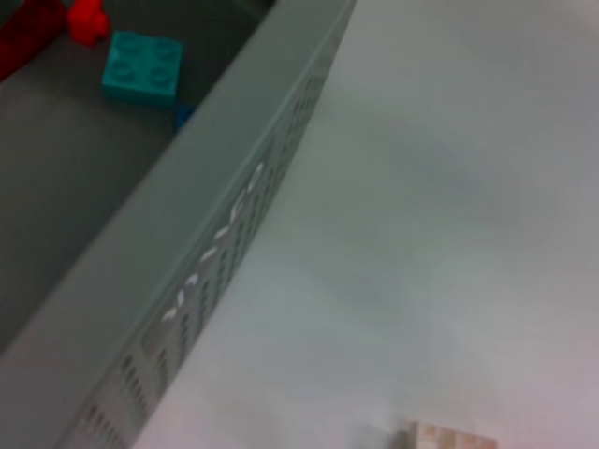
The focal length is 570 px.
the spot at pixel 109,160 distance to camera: 24.3 centimetres
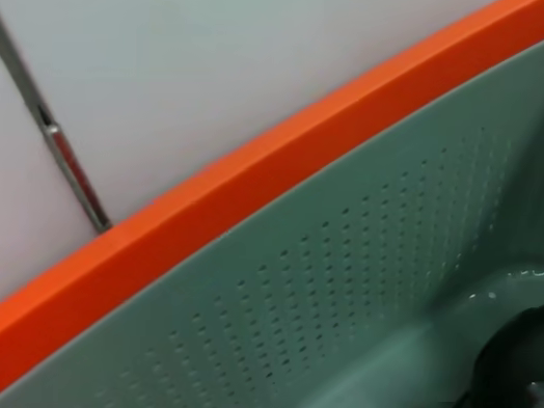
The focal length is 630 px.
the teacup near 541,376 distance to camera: 26.0 centimetres
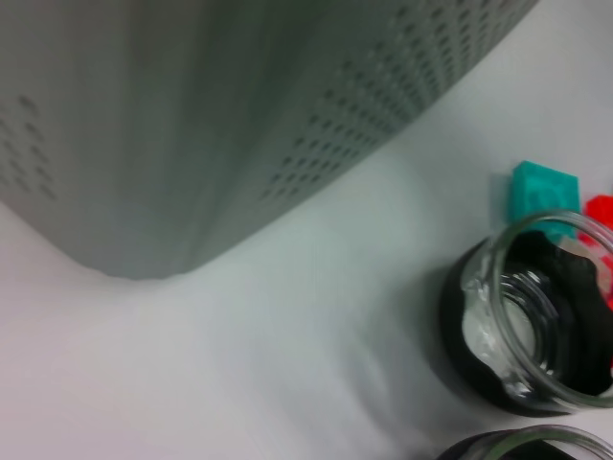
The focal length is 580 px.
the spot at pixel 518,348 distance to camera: 20.1 centimetres
